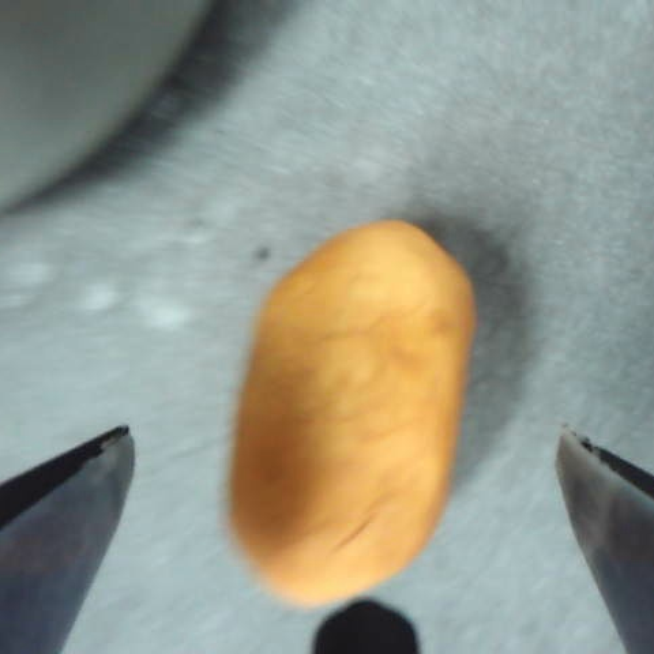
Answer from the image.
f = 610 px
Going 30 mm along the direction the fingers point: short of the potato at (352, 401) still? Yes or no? No
